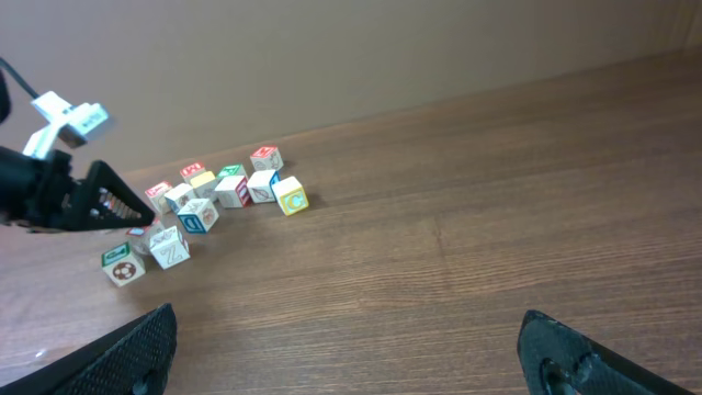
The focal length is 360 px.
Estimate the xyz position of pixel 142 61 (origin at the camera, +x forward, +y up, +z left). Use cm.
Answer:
(54.0, 20.6, 31.4)

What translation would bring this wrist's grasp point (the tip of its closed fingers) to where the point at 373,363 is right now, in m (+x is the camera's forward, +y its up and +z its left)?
(0.152, -0.082, -0.018)

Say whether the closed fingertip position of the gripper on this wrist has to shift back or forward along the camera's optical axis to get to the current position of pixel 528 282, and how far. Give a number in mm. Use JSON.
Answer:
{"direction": "forward", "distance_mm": 176}

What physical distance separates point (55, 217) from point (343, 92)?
0.411m

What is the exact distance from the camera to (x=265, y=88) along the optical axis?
56.7cm

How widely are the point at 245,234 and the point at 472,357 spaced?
0.885 feet

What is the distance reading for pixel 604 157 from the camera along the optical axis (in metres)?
0.372

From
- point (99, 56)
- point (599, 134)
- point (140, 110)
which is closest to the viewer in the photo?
point (599, 134)

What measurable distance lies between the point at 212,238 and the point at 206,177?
10.6cm

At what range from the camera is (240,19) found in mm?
510

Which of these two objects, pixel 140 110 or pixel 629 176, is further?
pixel 140 110

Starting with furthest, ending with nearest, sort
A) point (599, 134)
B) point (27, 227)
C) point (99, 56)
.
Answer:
1. point (99, 56)
2. point (599, 134)
3. point (27, 227)

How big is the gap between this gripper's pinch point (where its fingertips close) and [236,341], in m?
0.228

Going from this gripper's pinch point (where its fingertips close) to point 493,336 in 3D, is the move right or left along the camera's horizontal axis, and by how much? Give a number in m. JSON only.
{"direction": "right", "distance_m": 0.100}

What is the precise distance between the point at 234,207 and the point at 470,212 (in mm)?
286

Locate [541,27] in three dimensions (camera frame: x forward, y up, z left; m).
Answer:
(0.525, 0.251, -0.289)

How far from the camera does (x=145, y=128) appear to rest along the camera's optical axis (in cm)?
60.2

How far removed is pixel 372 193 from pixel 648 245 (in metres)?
0.253

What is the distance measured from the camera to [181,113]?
0.588m

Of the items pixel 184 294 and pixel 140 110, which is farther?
pixel 140 110

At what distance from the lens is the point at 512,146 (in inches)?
16.89

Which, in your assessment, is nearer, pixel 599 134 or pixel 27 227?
pixel 27 227

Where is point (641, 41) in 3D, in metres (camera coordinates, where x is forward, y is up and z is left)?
(0.538, 0.237, -0.448)

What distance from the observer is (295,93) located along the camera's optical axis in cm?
57.4

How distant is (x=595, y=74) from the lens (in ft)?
1.778

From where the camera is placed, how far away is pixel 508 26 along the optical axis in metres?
0.523

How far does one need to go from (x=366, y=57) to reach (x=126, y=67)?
0.370m
